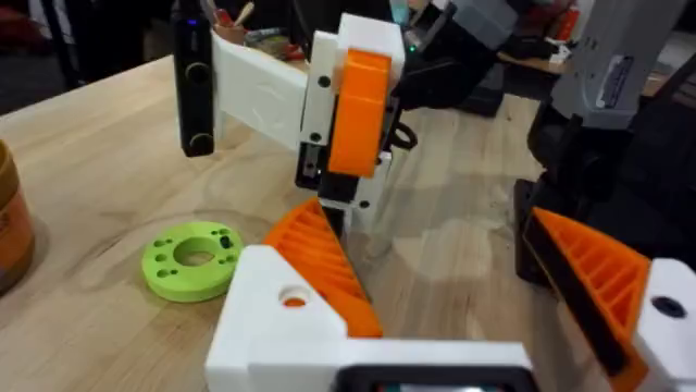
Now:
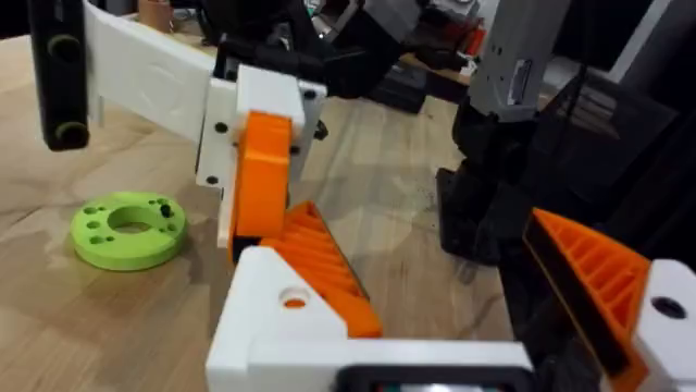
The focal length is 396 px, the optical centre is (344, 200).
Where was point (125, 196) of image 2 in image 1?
[191, 227]
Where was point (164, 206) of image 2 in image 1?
[224, 237]
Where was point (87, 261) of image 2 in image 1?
[155, 293]
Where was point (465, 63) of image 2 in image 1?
[556, 50]
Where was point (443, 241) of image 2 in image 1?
[518, 266]
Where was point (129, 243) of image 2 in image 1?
[191, 275]
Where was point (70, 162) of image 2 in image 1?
[149, 193]
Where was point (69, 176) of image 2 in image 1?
[146, 208]
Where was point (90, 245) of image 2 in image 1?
[157, 278]
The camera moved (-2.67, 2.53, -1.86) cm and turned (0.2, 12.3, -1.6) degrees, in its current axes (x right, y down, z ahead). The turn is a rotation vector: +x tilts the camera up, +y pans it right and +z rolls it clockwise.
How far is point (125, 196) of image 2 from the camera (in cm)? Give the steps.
Same point in image 1: (191, 227)
Lens distortion: small
Corrected for the turn = (191, 227) rotated by (-0.2, -12.3, 1.6) degrees = (82, 226)
Shift in x = 82 - 125 = -43 px
Pixels from centre = 82 - 344 = -262 px
Depth = (focal length * move right - pixels from centre * move ahead) / shift = (396 * (-2.67) - (-262) * (-1.86)) / (-43) = (-1057.32 - 487.32) / (-43) = -1544.64 / (-43) = 35.9 cm
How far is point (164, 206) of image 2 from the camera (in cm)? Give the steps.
Same point in image 1: (224, 237)
Lens distortion: small
Corrected for the turn = (224, 237) rotated by (-0.2, -12.3, 1.6) degrees = (122, 237)
Shift in x = 122 - 164 = -42 px
Pixels from centre = 122 - 344 = -222 px
Depth = (focal length * move right - pixels from centre * move ahead) / shift = (396 * (-2.67) - (-222) * (-1.86)) / (-42) = (-1057.32 - 412.92) / (-42) = -1470.24 / (-42) = 35.0 cm
